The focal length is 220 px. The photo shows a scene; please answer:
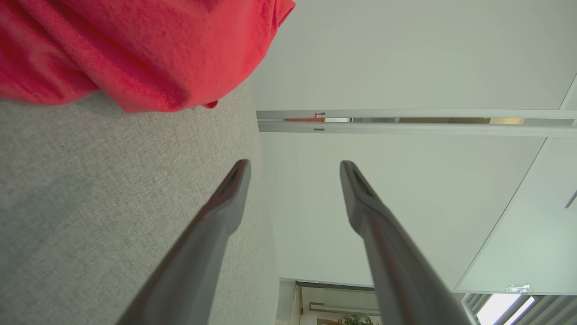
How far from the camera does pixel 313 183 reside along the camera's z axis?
2.858 feet

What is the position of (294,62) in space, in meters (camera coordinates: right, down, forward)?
(0.019, -0.286, 0.673)

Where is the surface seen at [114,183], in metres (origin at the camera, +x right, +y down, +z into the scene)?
(-0.110, 0.018, 0.135)

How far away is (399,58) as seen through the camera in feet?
2.062

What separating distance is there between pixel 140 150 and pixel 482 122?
2.921ft

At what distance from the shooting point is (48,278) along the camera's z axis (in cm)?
10.3

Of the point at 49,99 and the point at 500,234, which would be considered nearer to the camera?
the point at 49,99

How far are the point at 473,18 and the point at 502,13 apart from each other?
7.1 centimetres

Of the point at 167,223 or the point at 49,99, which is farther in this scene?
the point at 167,223

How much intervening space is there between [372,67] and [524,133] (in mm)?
542

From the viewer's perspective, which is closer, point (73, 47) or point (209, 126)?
point (73, 47)

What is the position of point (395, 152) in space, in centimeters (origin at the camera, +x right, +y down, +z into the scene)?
(37.2, -1.0, 76.2)

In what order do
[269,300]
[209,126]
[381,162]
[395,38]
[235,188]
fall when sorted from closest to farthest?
[235,188], [209,126], [269,300], [395,38], [381,162]

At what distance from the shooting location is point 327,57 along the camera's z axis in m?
0.653

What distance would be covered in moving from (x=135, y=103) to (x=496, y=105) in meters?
0.901

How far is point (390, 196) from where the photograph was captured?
85.6 centimetres

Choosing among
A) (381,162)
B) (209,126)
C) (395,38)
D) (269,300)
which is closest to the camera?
(209,126)

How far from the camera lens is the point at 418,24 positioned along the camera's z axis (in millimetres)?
581

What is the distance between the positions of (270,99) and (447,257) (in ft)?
3.450

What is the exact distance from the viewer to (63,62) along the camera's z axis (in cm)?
9.6

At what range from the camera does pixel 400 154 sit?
765mm

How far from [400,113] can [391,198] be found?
34.4cm

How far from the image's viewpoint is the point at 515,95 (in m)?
0.622
